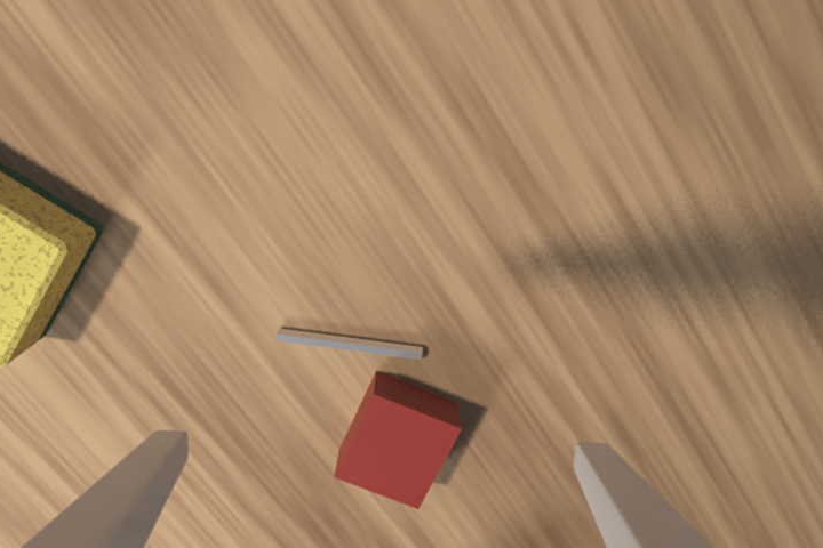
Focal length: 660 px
### fingertips to the block @ (398, 440), forward component along the approach axis only?
[A] 6 centimetres [B] 12 centimetres [C] 2 centimetres [D] 3 centimetres
B

### Right or left: which way to slide the gripper toward the driver bit?
[A] left [B] right
A

### To center the gripper on point (654, 75), go left or right?
[A] left [B] right
B

### which direction should the robot hand go, and how much, to face point (368, 125) straight on
[A] 1 centimetre left, 5 centimetres up [B] 1 centimetre left, 5 centimetres down
A

### What lateral offset do the fingertips have to make up to be aligned with point (820, 512)?
[A] 19 centimetres right [B] 19 centimetres left
A

### Along the approach direction, how far must the gripper still advance to reach the driver bit?
[A] 14 centimetres [B] 7 centimetres [C] 4 centimetres
A

### What's the vertical misalignment between the gripper heading and point (654, 75), seen in the wrist cam?
[A] 7 centimetres down [B] 7 centimetres up
B

### Tool tip moves 10 centimetres along its heading. Still short of point (820, 512) afterwards?
[A] Yes [B] No
A

